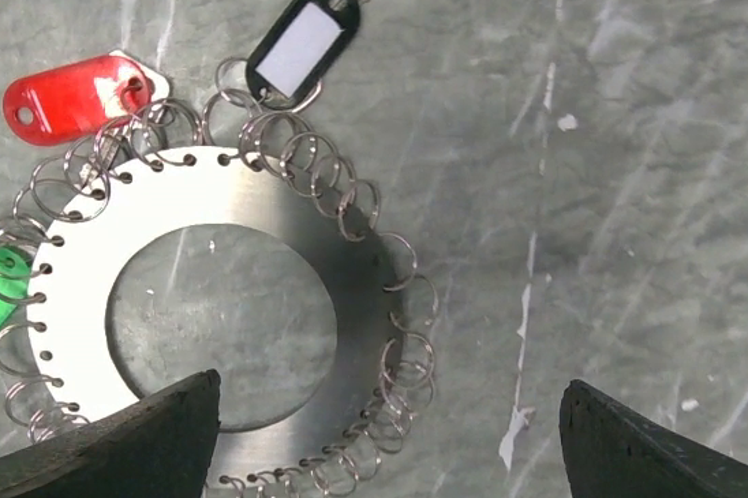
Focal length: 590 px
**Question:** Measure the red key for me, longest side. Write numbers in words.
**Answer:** Five centimetres.

